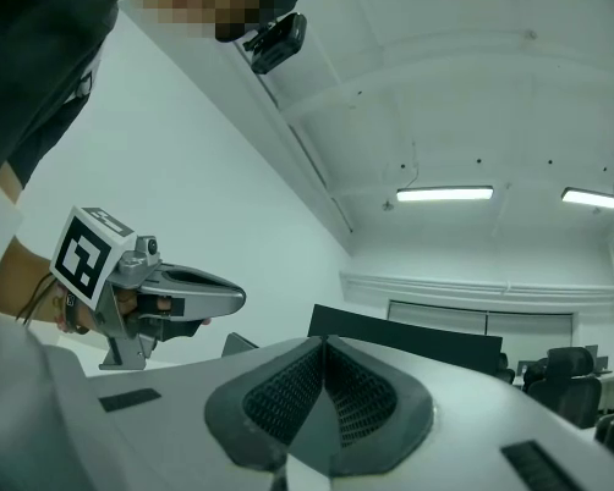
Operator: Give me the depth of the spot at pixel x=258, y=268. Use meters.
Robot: about 1.872 m
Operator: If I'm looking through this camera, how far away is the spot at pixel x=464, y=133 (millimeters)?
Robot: about 1555 mm
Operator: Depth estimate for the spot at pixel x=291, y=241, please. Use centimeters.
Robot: about 231.2 cm
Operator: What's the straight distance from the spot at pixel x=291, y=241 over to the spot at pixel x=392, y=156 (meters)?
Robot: about 1.856 m
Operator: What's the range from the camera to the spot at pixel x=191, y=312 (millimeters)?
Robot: about 153 mm
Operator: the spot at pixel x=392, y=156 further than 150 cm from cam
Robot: yes
